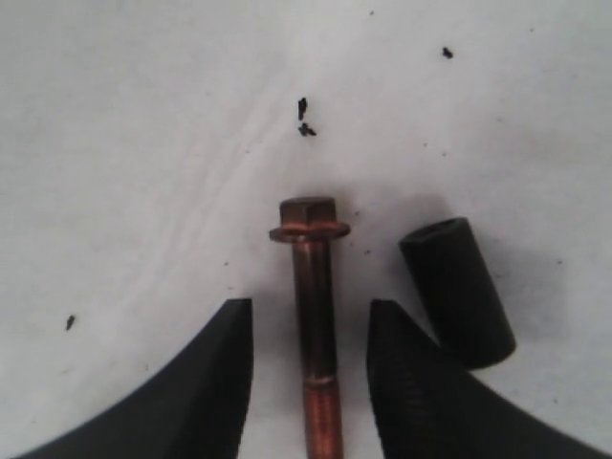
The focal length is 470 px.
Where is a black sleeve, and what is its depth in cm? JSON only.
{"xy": [458, 290], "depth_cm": 11.1}
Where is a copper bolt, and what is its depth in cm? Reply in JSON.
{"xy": [314, 315], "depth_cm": 11.5}
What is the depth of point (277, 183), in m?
0.13
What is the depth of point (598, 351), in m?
0.13
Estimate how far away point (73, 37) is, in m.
0.13
